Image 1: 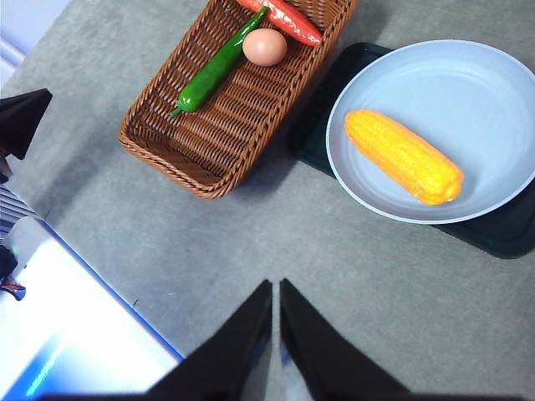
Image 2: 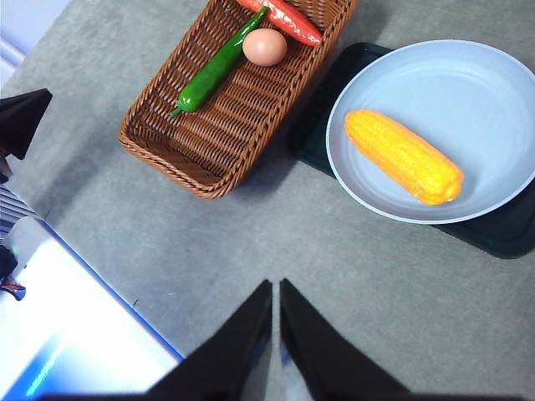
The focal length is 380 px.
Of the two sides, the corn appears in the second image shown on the right.
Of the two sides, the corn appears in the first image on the right.
